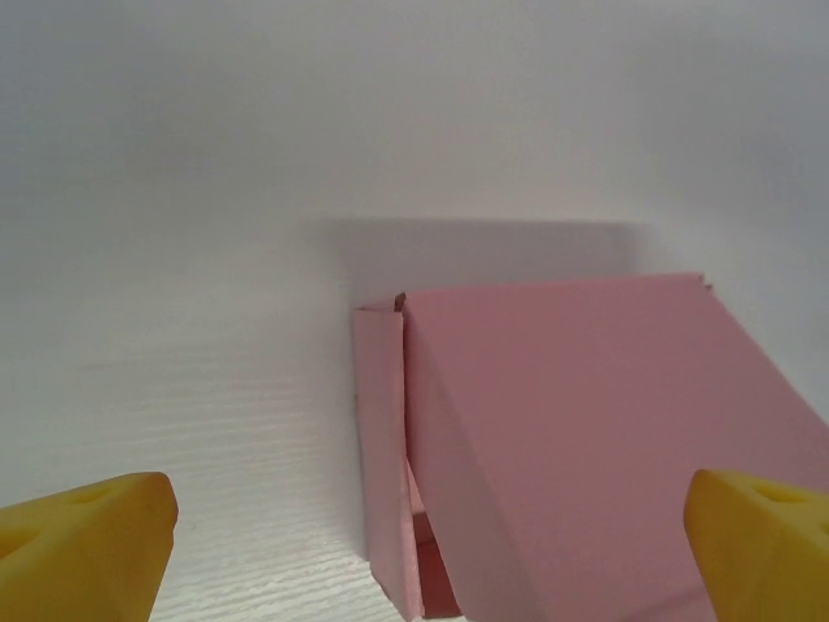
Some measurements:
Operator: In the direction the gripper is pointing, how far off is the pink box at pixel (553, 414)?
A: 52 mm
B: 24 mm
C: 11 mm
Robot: A
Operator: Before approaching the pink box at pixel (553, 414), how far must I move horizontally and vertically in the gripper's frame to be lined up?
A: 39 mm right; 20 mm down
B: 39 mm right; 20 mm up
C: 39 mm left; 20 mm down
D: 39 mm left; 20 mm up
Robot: A
